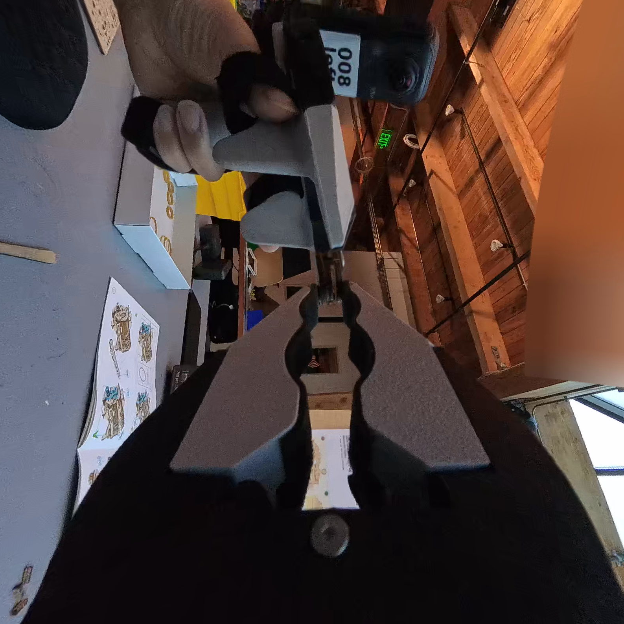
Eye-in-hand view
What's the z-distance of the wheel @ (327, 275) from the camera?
14.0 cm
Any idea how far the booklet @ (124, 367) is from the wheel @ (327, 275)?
29.1 cm
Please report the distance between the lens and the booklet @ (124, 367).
34.1 cm
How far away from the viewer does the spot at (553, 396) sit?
267.1 cm
